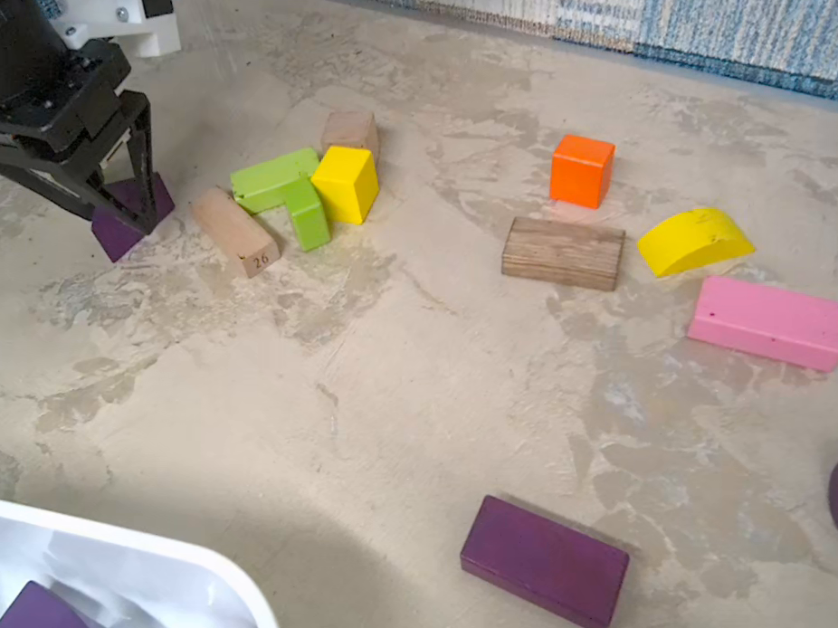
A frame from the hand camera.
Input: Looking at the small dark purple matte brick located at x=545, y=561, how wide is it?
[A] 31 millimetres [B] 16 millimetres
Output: A
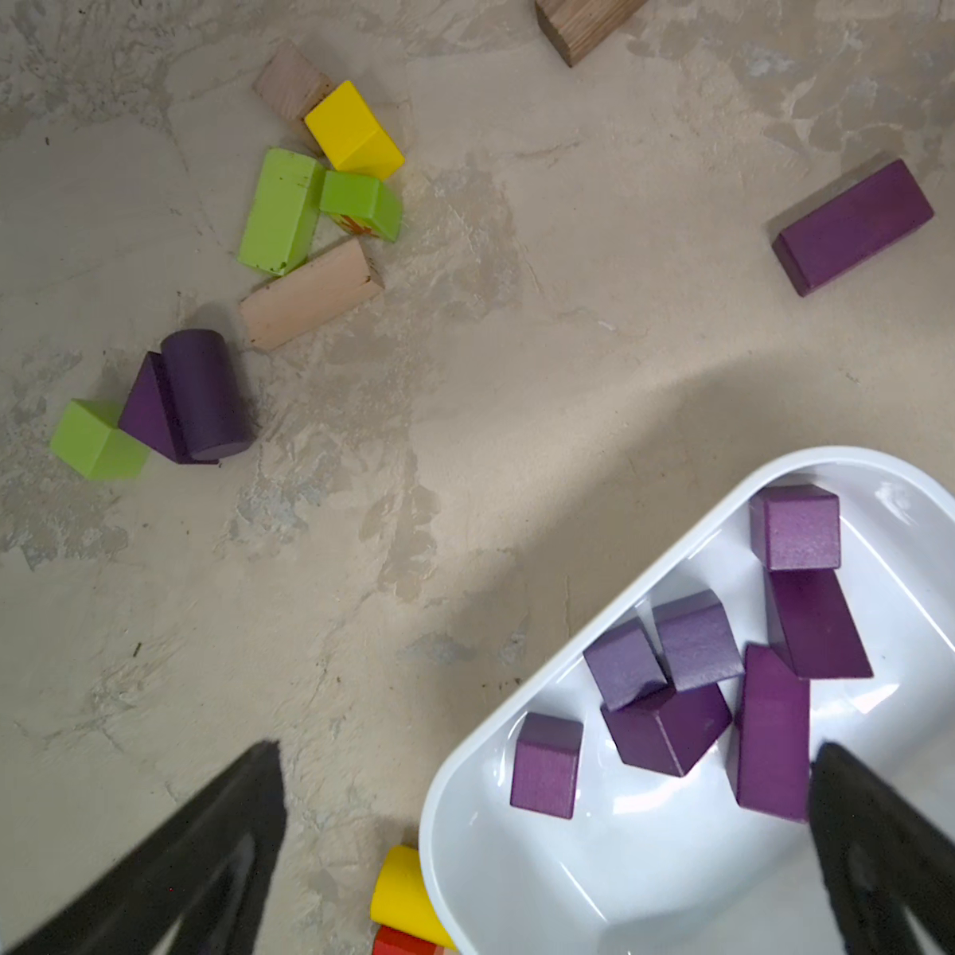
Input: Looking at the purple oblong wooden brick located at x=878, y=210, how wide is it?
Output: 29 millimetres
